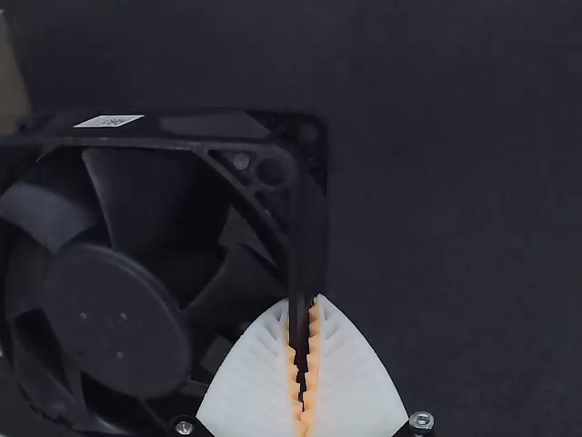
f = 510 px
Question: The surface at <207, 99> is less than 0.16 meters from camera, true?
Answer: No

Question: Can you tell how far the surface at <466, 372> is from the camera? Use m.
Answer: 0.304 meters

Question: Tell me how far into the scene the surface at <50, 87> sits, measured from the camera. Use m.
Answer: 0.418 meters

Question: Quick one: depth of the surface at <430, 97>? Use m.
Answer: 0.309 meters

Question: What distance is the surface at <143, 88> from the camera at? Use m.
Answer: 0.380 meters

Question: What's the straight distance from the surface at <466, 372> over to the surface at <445, 401>? Use m.
Answer: 0.025 meters

Question: How far does the camera sit from the surface at <416, 366>? Use m.
Answer: 0.315 meters

